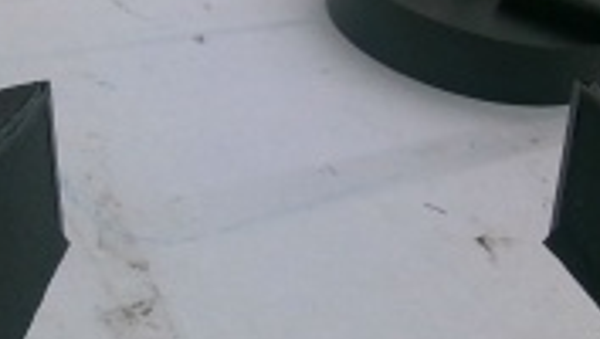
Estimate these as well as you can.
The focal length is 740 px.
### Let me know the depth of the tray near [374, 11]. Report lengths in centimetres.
33.8 cm

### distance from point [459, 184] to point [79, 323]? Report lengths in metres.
0.150 m

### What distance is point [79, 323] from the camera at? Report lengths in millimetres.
200 mm

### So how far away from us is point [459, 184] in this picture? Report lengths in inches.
11.1 in

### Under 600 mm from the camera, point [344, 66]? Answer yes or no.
yes

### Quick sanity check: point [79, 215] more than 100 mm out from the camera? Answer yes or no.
yes

